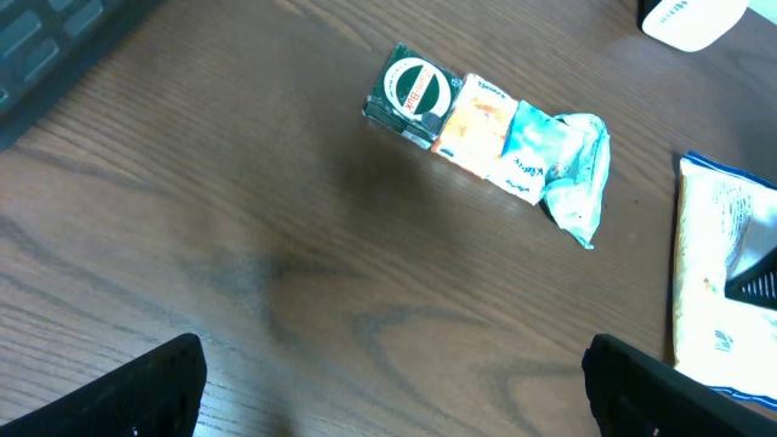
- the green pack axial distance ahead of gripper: 0.242 m
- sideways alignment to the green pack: right: 0.013 m
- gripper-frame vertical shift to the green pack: up: 0.019 m
